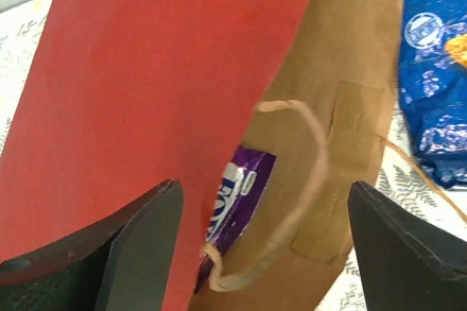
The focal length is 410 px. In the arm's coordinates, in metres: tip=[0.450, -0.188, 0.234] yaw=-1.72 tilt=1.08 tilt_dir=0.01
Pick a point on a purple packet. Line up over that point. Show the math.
Purple packet: at (237, 199)
Going straight down, the gripper lands at: (338, 203)
Error right in the image ≈ -0.090 m
Error up in the image ≈ 0.004 m
Image right, in the arm's axes = (cos(yaw), sin(yaw)) = (cos(-1.72), sin(-1.72)) = (-0.149, -0.989)
Image up, in the arm's axes = (-sin(yaw), cos(yaw)) = (0.989, -0.149)
Move = error right × image right + error up × image up = -0.090 × (-0.149, -0.989) + 0.004 × (0.989, -0.149) = (0.017, 0.088) m
New position = tip + move = (0.450, -0.188) + (0.017, 0.088) = (0.467, -0.100) m
Length of the move = √(0.017² + 0.088²) = 0.090 m
Lined up before the move (within 0.02 m)? 0.090 ≥ 0.02, so no
